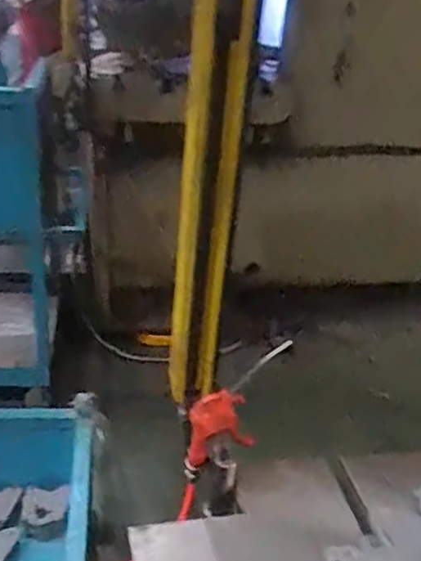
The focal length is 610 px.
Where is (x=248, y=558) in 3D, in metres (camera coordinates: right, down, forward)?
(0.045, 0.326, 0.691)

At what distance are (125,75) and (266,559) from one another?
8.204 ft

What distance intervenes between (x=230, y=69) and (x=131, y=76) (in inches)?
87.85

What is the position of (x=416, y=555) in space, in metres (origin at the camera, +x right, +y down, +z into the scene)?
(0.201, 0.268, 0.584)

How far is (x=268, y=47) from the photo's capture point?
2.698m

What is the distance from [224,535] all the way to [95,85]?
91.81 inches

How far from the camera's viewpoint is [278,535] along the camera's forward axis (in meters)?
0.705

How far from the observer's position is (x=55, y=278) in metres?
2.485

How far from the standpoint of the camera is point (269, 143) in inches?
107.60

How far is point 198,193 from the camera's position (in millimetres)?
697

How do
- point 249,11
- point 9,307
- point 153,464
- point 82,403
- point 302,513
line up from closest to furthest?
1. point 249,11
2. point 302,513
3. point 82,403
4. point 153,464
5. point 9,307

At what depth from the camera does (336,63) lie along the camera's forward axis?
2.668 m

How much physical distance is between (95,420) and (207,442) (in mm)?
870

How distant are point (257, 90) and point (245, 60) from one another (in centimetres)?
179.2

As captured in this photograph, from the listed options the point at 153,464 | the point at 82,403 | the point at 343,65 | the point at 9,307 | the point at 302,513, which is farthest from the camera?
the point at 343,65

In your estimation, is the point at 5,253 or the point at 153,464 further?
the point at 5,253

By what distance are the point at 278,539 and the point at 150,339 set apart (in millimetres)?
2006

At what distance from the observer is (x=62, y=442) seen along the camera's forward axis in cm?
161.8

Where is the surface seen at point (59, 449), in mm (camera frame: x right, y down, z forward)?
(-418, 466, 1624)

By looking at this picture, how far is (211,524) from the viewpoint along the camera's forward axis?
69.1cm

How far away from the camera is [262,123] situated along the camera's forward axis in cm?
266.4

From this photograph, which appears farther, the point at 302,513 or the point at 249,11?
the point at 302,513

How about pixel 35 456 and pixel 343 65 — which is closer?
pixel 35 456
